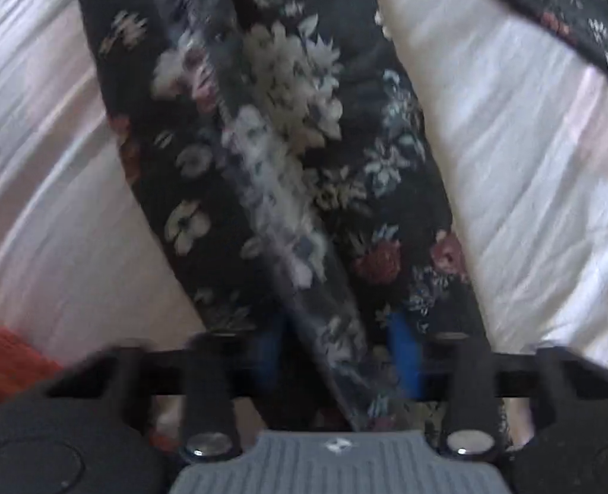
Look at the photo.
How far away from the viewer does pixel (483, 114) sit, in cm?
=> 19.3 centimeters.
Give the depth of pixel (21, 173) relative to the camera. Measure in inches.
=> 7.0 inches.
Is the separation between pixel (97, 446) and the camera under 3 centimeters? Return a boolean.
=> False
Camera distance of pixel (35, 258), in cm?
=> 17.7 centimeters.
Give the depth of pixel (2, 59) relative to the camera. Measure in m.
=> 0.180 meters.
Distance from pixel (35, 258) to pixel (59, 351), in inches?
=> 1.7 inches.
